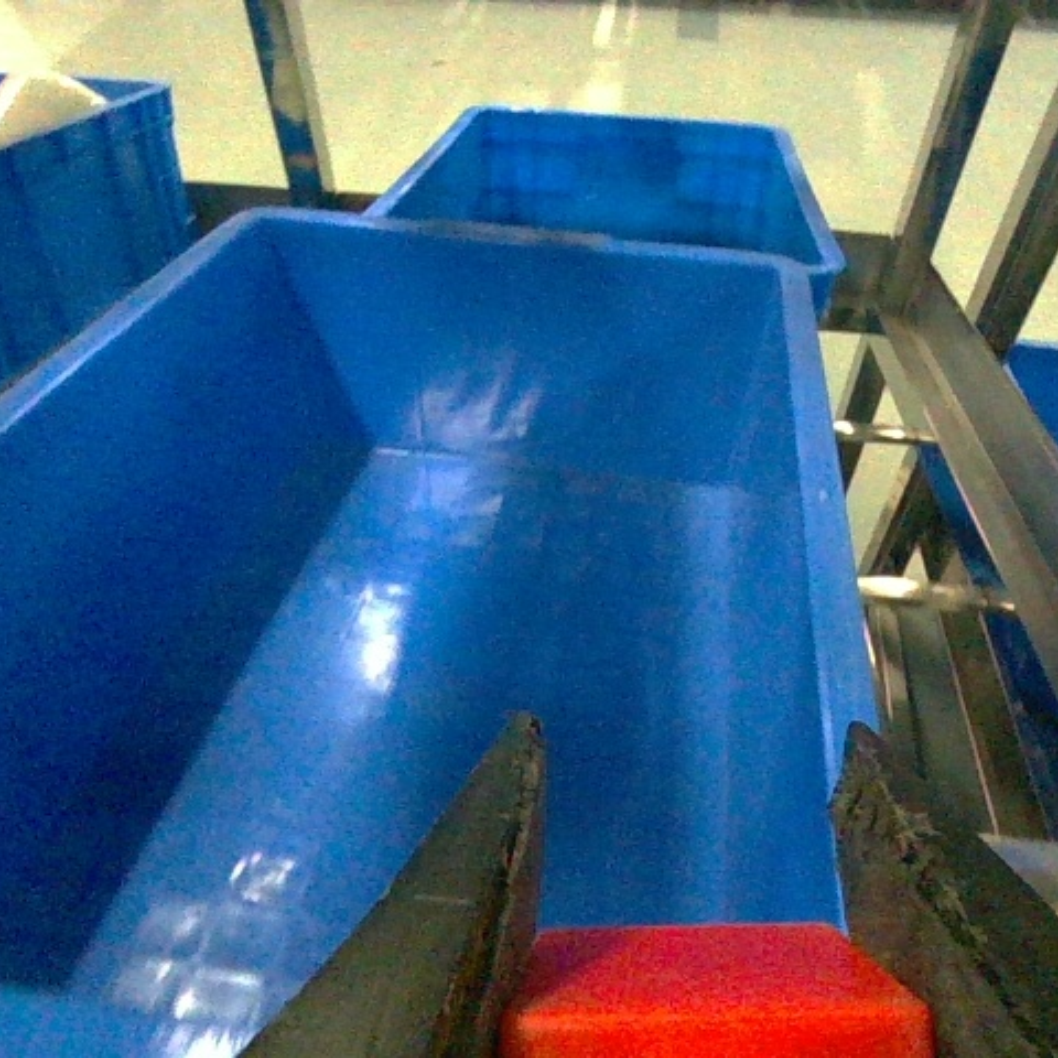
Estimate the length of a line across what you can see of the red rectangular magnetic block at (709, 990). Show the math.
Real size ~ 3.4 cm
Endpoints: (521, 990), (909, 990)
Size in the image = 909 - 521 = 388 px
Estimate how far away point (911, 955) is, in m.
0.079
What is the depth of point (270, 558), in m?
0.560
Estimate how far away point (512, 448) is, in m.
0.636
